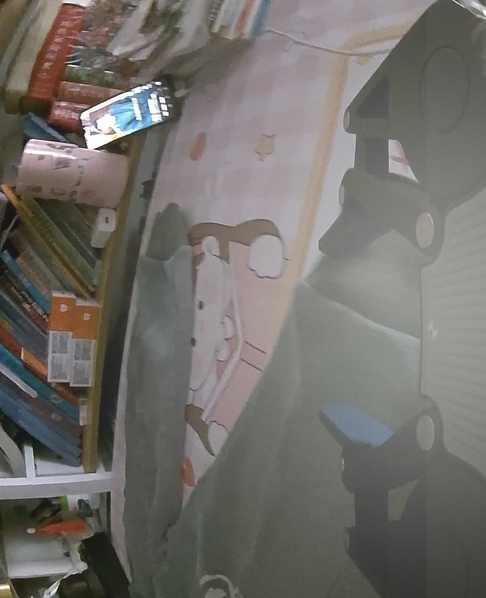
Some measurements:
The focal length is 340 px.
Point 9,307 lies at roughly 48 cm from the camera.
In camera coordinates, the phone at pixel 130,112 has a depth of 44 cm.
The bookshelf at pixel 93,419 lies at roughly 54 cm from the camera.
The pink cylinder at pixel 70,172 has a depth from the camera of 41 cm.
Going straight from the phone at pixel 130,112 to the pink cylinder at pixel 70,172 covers 13 cm.
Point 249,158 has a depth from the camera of 28 cm.
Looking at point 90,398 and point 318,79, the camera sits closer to point 318,79.
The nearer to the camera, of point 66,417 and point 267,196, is point 267,196.
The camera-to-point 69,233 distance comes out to 51 cm.
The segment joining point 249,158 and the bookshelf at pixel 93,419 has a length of 50 cm.
